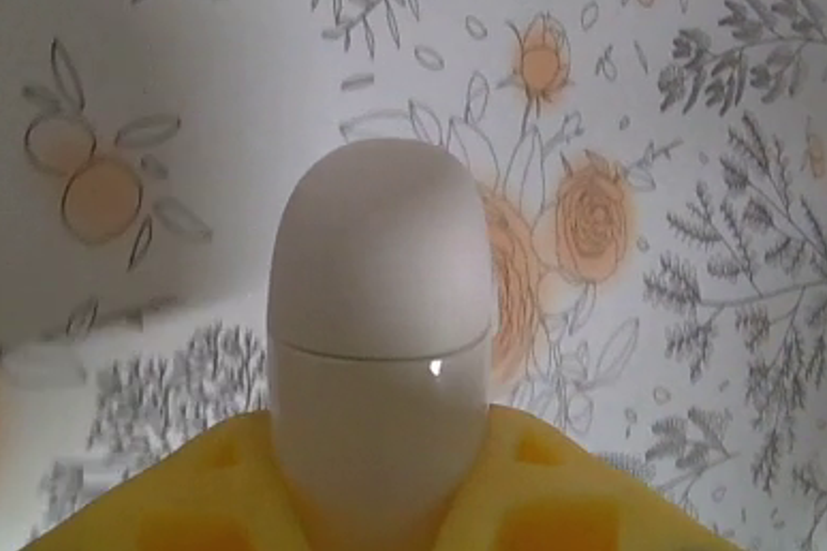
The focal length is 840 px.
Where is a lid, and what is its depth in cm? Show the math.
Position in the image: (383, 248)
Edges: (274, 248), (488, 248)
Size in the image = 488 - 274 = 214 px
Physical size ~ 2.0 cm
Distance from the camera = focal length * physical size / size in the image = 840 * 2.0 / 214 = 7.9 cm
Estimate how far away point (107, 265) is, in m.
0.12
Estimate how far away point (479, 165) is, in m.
0.17
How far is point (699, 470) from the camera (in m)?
0.21
